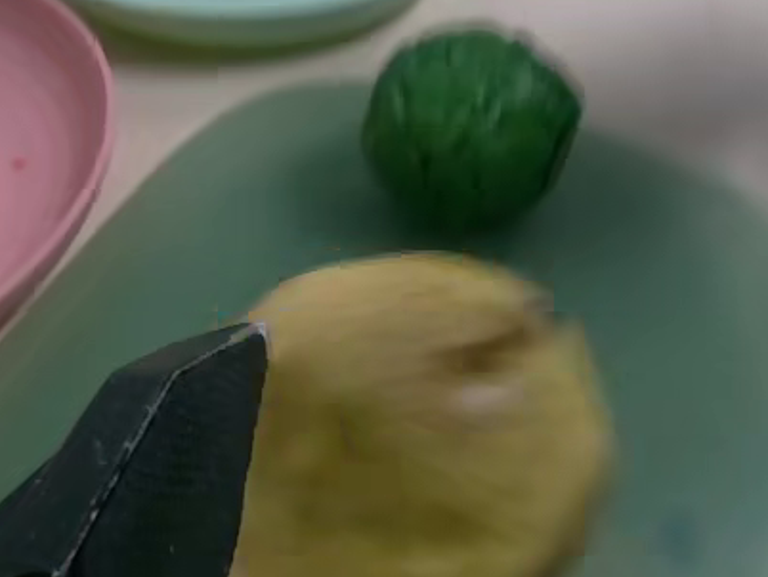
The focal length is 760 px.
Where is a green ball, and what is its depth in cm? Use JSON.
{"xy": [472, 119], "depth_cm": 19.0}
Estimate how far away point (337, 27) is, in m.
0.28
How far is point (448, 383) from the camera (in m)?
0.11
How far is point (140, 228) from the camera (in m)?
0.22
